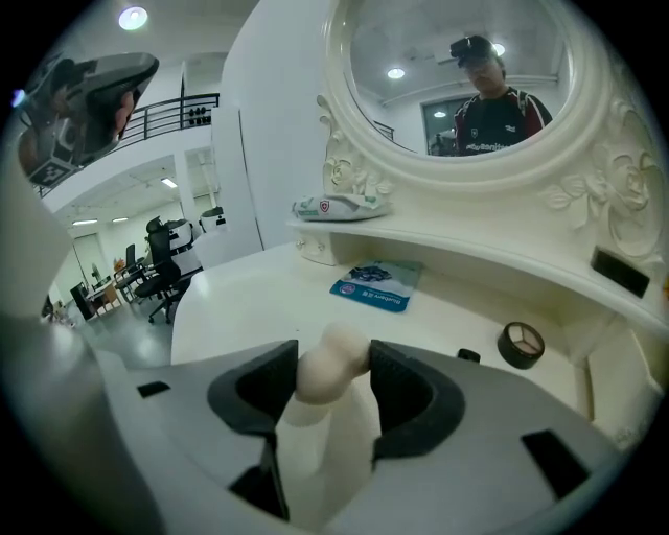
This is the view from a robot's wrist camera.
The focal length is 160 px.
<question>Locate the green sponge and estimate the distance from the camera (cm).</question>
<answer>Not in frame</answer>
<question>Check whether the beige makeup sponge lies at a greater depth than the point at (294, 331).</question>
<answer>No</answer>
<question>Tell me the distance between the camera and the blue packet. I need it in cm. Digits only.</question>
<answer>23.0</answer>
